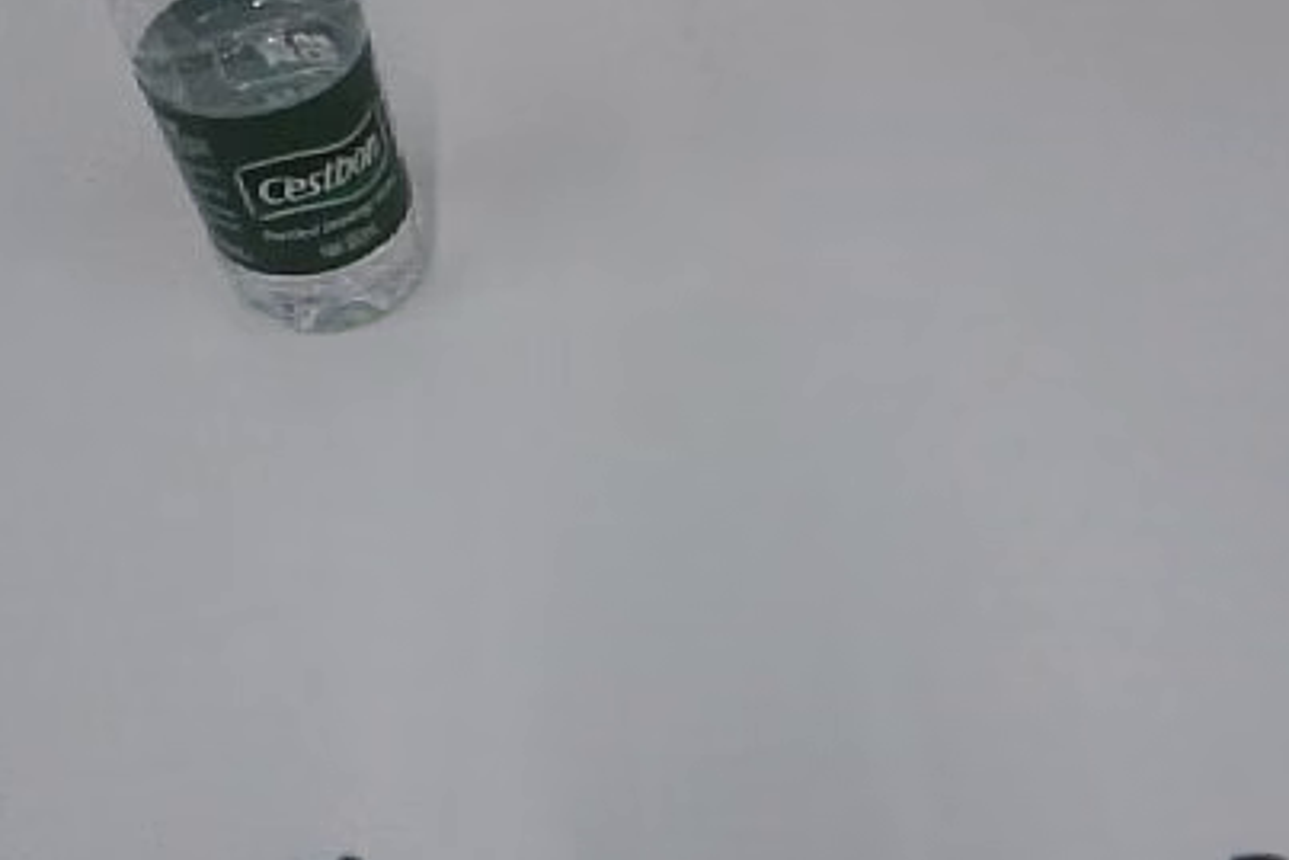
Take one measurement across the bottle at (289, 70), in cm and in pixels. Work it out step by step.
Actual size ≈ 5.8 cm
Edges: (161, 131), (373, 32)
Size in the image = √((373 - 161)² + (131 - 32)²) = 234 px
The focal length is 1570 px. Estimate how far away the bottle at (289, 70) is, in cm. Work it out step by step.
Depth = focal length × actual size / size in the image = 1570 × 5.8 / 234 = 38.9 cm
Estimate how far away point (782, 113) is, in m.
0.50
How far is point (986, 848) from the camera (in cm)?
35.8
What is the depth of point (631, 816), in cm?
36.3
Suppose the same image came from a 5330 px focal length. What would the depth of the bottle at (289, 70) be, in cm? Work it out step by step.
Depth = focal length × actual size / size in the image = 5330 × 5.8 / 234 = 132.1 cm
